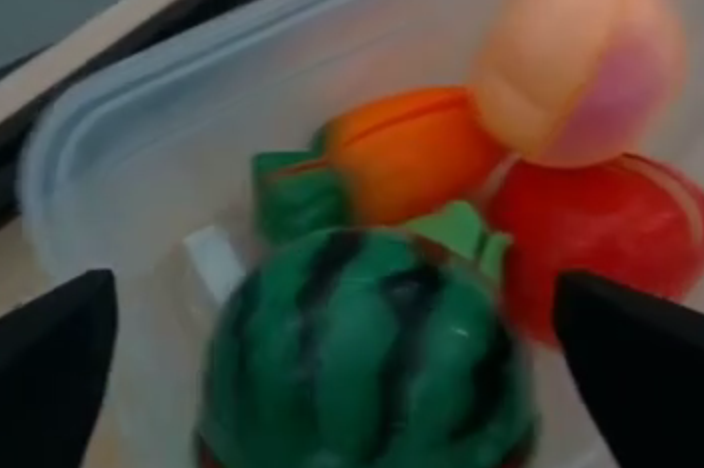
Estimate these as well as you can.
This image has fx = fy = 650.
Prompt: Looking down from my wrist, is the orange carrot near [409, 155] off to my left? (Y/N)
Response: N

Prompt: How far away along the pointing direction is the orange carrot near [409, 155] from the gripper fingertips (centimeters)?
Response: 7.2 cm

